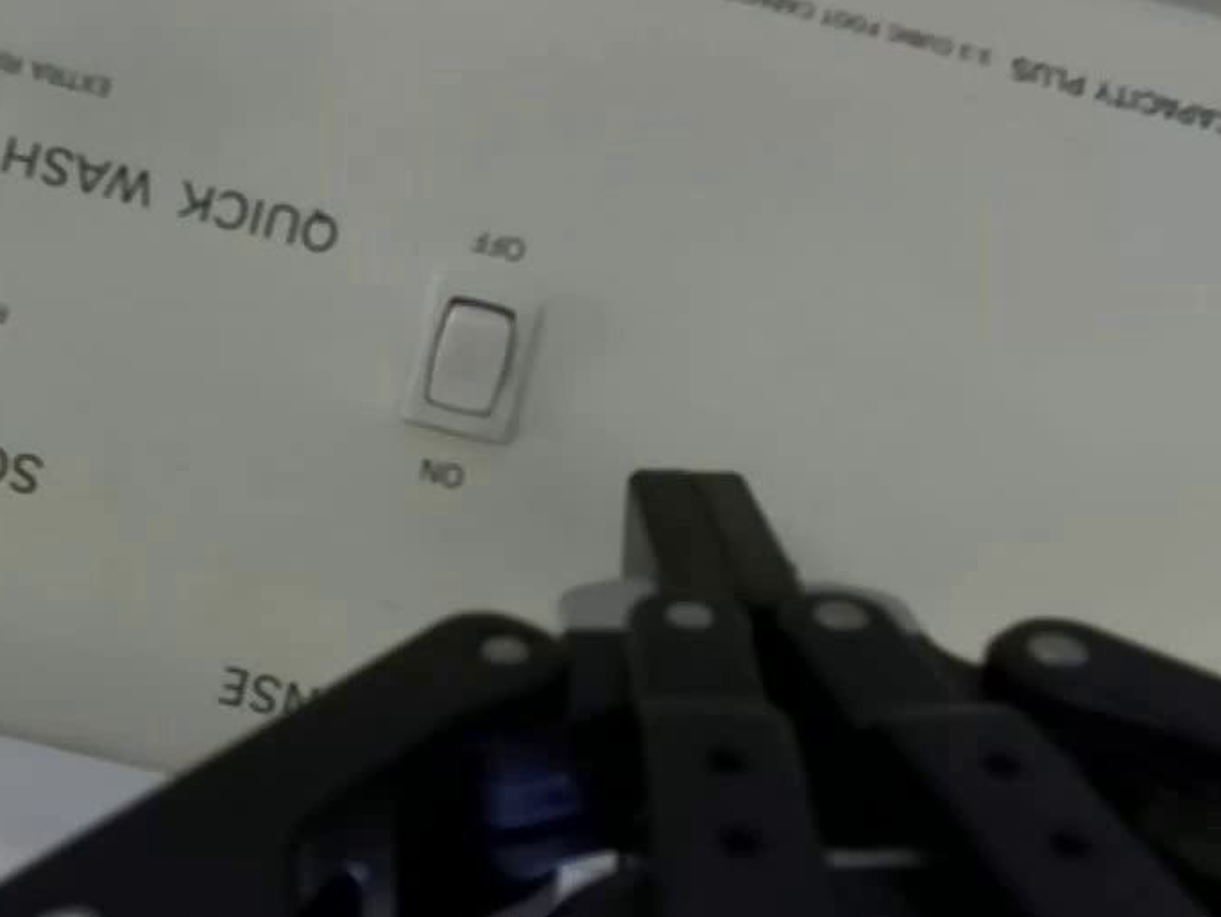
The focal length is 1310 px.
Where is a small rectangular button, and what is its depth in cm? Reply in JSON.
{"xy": [469, 366], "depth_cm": 18.4}
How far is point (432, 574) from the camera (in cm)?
18.1
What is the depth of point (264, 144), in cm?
18.6
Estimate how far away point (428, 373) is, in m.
0.18
